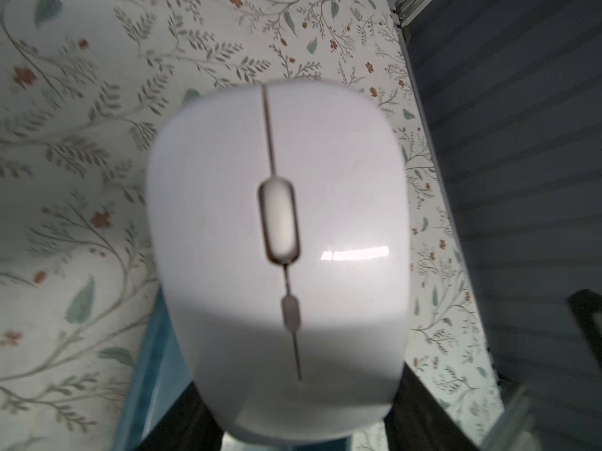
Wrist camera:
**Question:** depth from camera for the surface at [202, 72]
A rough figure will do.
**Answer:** That's 26 cm.

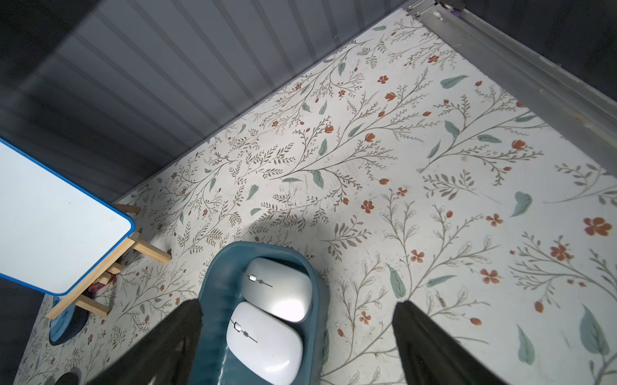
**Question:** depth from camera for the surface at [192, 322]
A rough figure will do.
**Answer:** That's 9 cm.

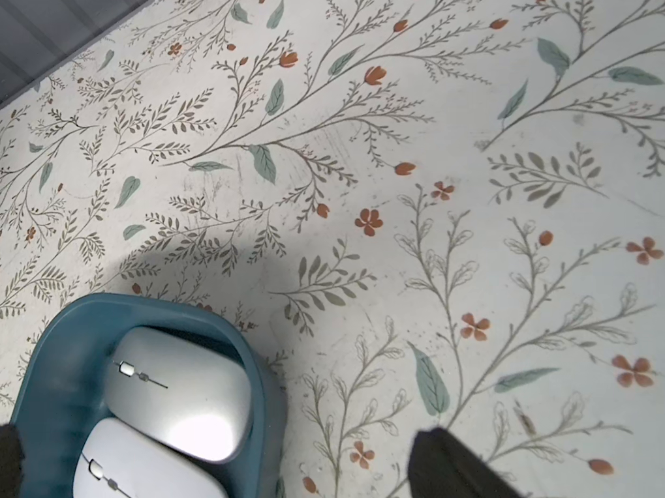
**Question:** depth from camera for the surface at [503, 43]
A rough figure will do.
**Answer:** That's 31 cm.

